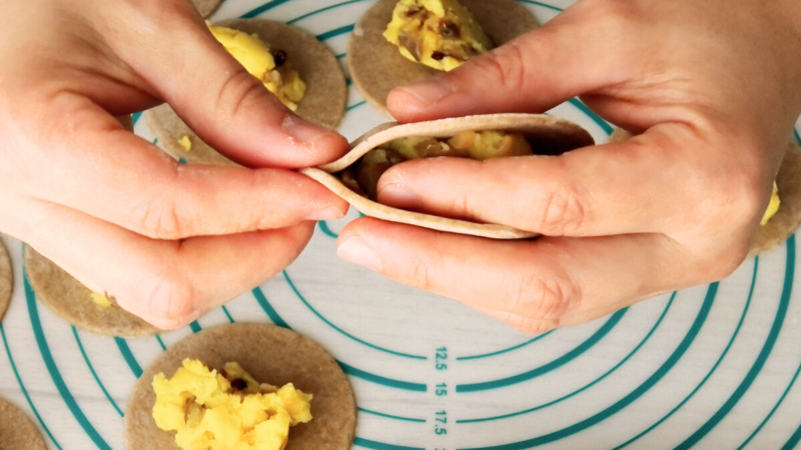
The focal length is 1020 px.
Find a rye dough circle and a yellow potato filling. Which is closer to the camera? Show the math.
Rye dough circle: pixel (299, 57), depth ~ 44.7 cm
Yellow potato filling: pixel (432, 149), depth ~ 30.8 cm
Comparison: 30.8 < 44.7
Closer to the camera: yellow potato filling
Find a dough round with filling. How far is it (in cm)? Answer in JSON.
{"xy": [442, 128], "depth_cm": 28.2}
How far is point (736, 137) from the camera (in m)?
0.299
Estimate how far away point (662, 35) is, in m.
0.316
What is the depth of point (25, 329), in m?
0.407
